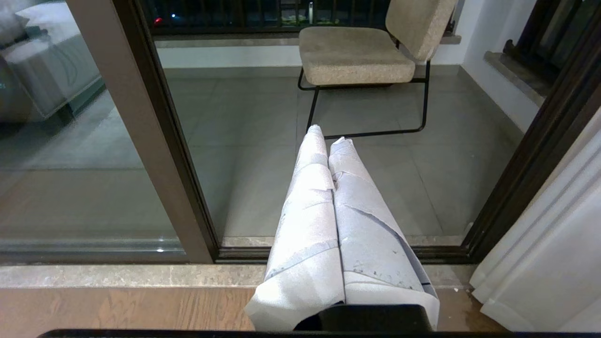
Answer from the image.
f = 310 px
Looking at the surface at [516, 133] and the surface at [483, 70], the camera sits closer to the surface at [516, 133].
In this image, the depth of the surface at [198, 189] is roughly 0.9 metres.
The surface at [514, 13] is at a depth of 1.7 metres.
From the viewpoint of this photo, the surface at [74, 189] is 1.4 metres away.
